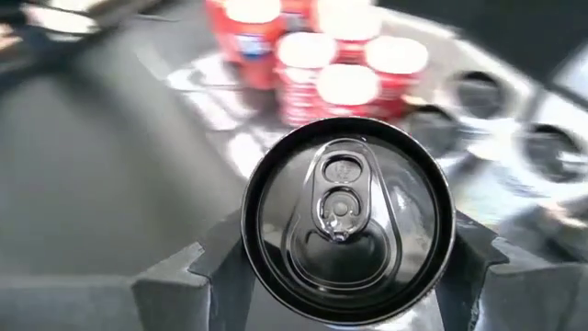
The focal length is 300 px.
Find the distance between the silver can @ x=347, y=219 and the camera. [inches]
About 3.1 inches.
Need depth of pixel x=133, y=166 from the camera. [inches]
About 17.1 inches.
Is pixel x=569, y=254 nearer than 8 inches to the camera or not? Return a boolean.
False
Work out which of pixel x=563, y=98 and pixel x=534, y=292 is closer to the camera.
Pixel x=534, y=292.
Checking: how far is pixel x=544, y=98 from the silver can @ x=347, y=219 (inches)?
About 22.4 inches.
